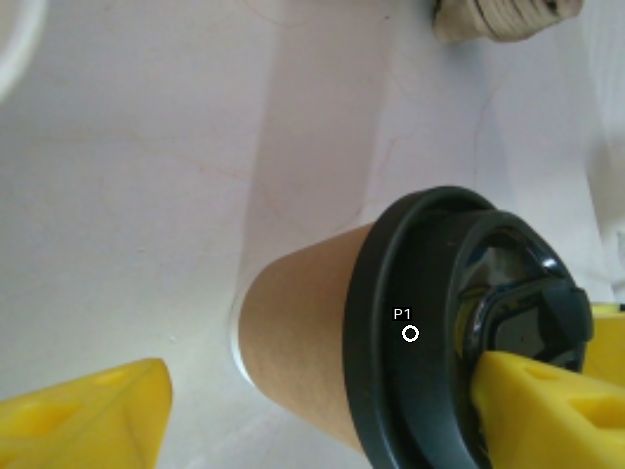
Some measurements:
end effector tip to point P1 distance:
1.0 in
